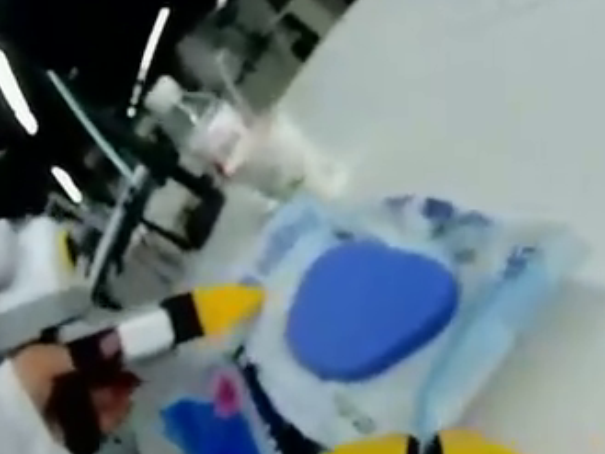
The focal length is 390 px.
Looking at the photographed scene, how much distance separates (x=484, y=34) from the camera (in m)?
0.281

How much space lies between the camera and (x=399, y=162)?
0.270 meters

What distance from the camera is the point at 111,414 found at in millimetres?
222

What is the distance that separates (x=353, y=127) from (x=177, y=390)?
347 millimetres

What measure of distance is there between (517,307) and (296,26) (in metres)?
4.589

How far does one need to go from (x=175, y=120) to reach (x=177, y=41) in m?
4.557

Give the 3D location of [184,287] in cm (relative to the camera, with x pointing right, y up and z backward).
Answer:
(-18.4, -8.7, -57.7)

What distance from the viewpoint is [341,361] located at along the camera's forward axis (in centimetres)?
15.9

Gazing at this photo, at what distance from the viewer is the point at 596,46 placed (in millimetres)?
170

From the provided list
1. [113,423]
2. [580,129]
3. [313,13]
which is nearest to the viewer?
[580,129]

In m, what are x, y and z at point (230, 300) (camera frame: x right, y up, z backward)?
(-0.045, -0.043, -0.231)

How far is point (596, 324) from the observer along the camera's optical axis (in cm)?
10.7

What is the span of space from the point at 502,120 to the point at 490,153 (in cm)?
2.7

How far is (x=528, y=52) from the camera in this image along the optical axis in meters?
0.220

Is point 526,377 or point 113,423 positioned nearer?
point 526,377

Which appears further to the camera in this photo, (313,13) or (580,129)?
(313,13)

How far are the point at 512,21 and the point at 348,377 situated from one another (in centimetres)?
30.1

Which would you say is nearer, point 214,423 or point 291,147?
point 214,423

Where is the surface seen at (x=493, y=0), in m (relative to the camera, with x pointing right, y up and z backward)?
(0.170, 0.232, -0.306)

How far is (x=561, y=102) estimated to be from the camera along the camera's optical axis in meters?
0.173

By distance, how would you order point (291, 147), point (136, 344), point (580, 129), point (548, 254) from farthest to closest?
point (291, 147), point (136, 344), point (580, 129), point (548, 254)

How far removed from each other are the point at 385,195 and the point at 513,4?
0.724ft

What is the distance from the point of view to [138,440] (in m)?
0.471
